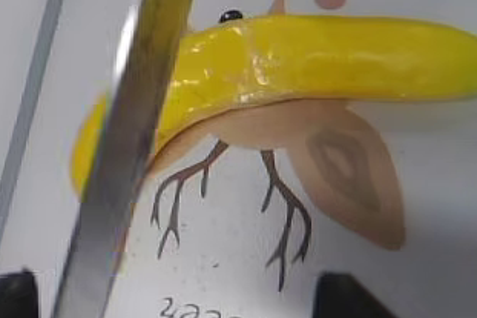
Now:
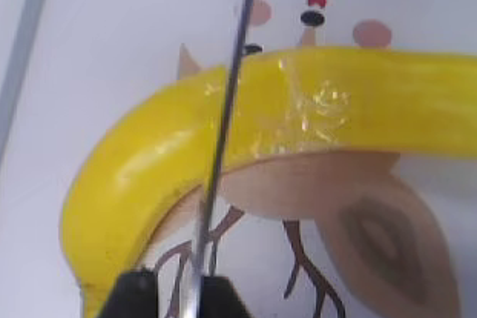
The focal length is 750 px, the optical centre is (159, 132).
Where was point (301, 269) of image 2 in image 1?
[275, 188]
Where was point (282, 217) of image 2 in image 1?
[260, 147]
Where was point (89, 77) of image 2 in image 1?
[104, 44]
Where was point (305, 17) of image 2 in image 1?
out of view
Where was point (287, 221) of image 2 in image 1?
[263, 151]
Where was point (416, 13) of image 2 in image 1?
out of view
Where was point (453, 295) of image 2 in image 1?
[397, 203]
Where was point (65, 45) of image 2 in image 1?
[83, 20]
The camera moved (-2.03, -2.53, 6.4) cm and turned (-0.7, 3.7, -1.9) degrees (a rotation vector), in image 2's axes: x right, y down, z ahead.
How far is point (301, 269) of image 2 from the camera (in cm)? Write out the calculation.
Same point in image 1: (275, 188)
Lens distortion: small
Corrected for the turn = (275, 188) rotated by (0.7, -3.7, 1.9) degrees = (224, 181)
Disparity in y = 181 - 269 = -88 px
Pixels from centre = 181 - 132 = 49 px
Depth = (focal length × move down - pixels from centre × move ahead) / disparity = (750 × (-2.53) - 49 × 6.4) / (-88) = (-1897.5 - 313.6) / (-88) = -2211.1 / (-88) = 25.1 cm
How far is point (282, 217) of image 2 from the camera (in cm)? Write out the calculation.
Same point in image 1: (260, 147)
Lens distortion: small
Corrected for the turn = (260, 147) rotated by (0.7, -3.7, 1.9) degrees = (211, 140)
Disparity in y = 140 - 217 = -77 px
Pixels from centre = 140 - 132 = 8 px
Depth = (focal length × move down - pixels from centre × move ahead) / disparity = (750 × (-2.53) - 8 × 6.4) / (-77) = (-1897.5 - 51.2) / (-77) = -1948.7 / (-77) = 25.3 cm
